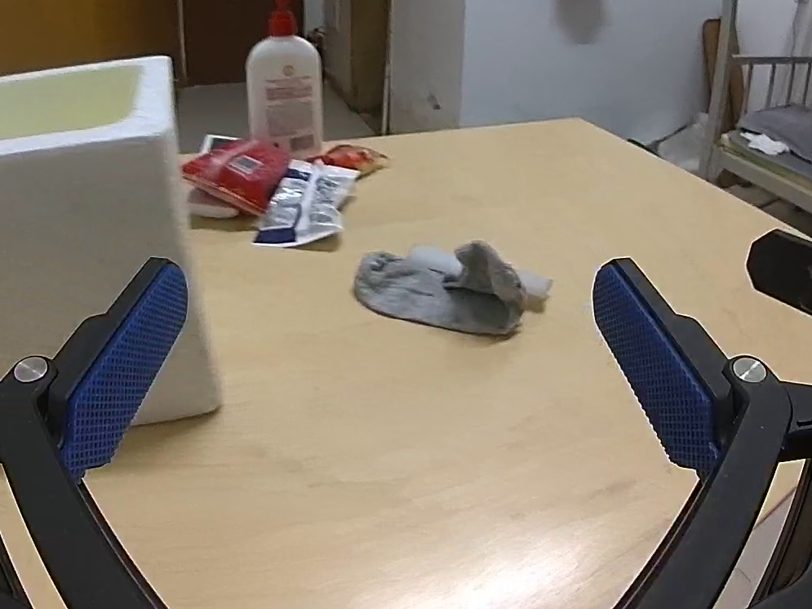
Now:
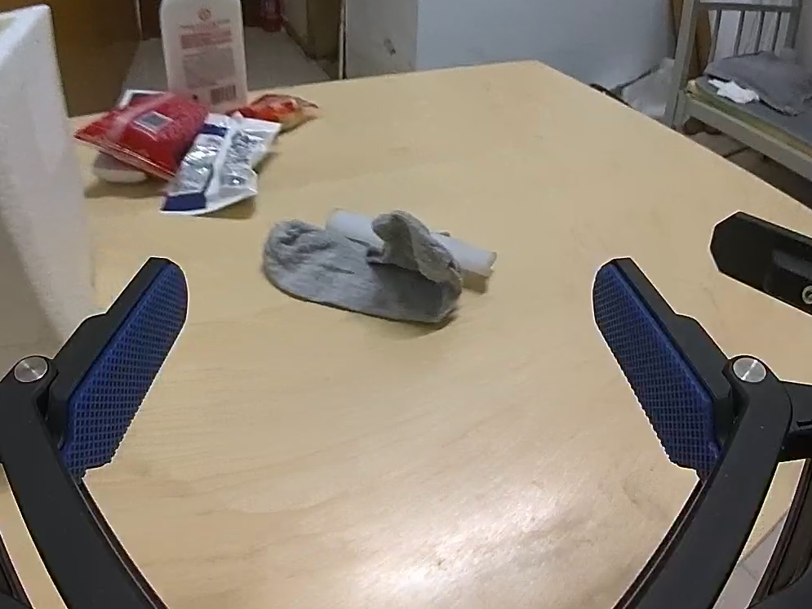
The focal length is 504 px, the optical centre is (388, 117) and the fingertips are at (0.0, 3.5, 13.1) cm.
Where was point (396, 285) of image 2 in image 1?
[469, 305]
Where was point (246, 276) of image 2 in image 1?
[338, 297]
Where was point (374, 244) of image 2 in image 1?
[451, 271]
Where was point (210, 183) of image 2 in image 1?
[299, 220]
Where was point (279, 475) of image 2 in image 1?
[376, 453]
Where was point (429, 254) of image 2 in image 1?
[502, 275]
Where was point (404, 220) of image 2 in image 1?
[482, 248]
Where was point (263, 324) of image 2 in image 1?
[356, 336]
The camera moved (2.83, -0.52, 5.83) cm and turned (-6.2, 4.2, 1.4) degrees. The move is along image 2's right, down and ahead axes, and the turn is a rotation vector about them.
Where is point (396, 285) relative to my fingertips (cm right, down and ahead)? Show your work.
Same point in image 1: (469, 305)
Lens distortion: too large to triangulate
Depth ≈ 27.1 cm
Right of the camera ≈ 0.4 cm
Down from the camera ≈ 9.4 cm
Offset = (right, down, depth) − fingertips = (0.4, 9.4, 27.1) − (0.0, 3.5, 13.1) = (0.4, 5.9, 14.0) cm
Between the fingers? no
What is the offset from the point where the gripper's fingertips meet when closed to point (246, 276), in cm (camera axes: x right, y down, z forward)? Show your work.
Same point in image 1: (338, 297)
Lens distortion: too large to triangulate
Depth ≈ 28.4 cm
Right of the camera ≈ -8.6 cm
Down from the camera ≈ 9.5 cm
Offset = (right, down, depth) − fingertips = (-8.6, 9.5, 28.4) − (0.0, 3.5, 13.1) = (-8.6, 6.0, 15.3) cm
Between the fingers? no
